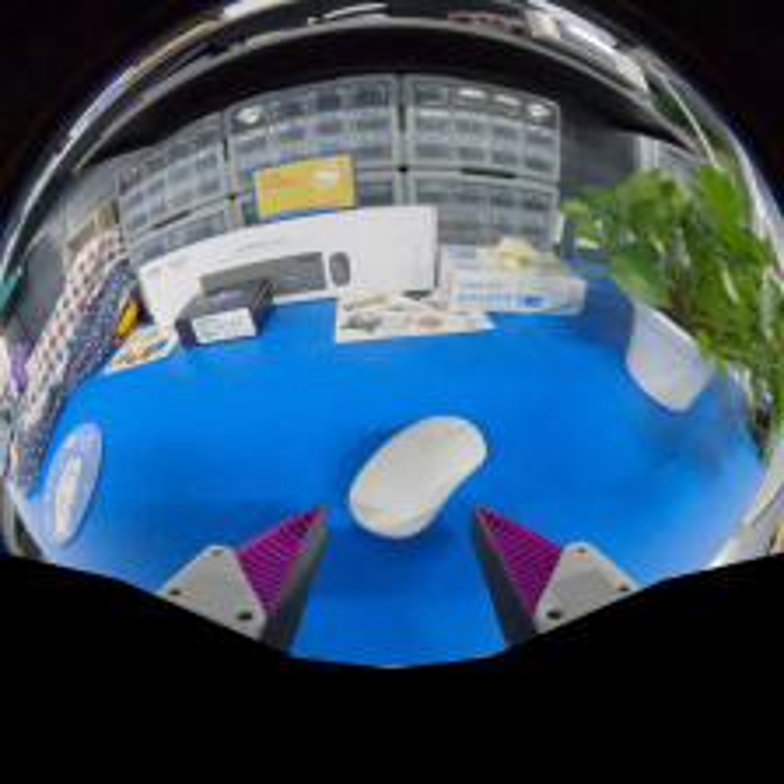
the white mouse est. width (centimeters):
5.8
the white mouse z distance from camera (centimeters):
19.7
